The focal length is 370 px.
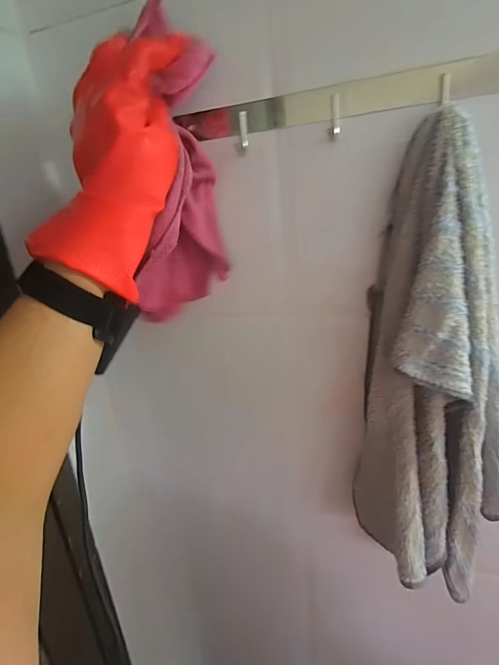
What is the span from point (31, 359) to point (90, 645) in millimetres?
473

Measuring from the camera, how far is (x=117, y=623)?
1.793ft

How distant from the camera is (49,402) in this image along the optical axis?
234 millimetres

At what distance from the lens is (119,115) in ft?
0.782

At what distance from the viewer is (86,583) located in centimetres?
47.9

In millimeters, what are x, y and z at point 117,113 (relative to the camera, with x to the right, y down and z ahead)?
(-89, -148, 237)

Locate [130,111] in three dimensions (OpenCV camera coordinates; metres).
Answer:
(-0.082, -0.153, 0.245)

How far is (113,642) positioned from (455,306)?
2.035ft

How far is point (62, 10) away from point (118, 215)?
29.6 centimetres

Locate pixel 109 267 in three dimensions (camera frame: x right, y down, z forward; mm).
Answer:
(-97, -46, 249)

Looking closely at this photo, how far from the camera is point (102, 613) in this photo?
513 millimetres

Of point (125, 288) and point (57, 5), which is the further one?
point (57, 5)

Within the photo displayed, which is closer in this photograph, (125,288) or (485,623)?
(125,288)

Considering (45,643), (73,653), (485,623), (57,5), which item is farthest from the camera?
(485,623)

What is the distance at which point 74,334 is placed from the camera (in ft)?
0.797

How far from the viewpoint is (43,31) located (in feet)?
1.155

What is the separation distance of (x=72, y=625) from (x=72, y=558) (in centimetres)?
8.1

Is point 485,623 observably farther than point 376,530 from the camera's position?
Yes

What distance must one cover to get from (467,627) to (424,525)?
0.869 meters

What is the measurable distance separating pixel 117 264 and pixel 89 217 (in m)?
0.037

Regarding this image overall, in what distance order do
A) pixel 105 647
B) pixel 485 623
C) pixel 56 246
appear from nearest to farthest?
pixel 56 246 → pixel 105 647 → pixel 485 623

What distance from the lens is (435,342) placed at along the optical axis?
0.290m

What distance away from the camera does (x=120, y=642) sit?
55.4 cm
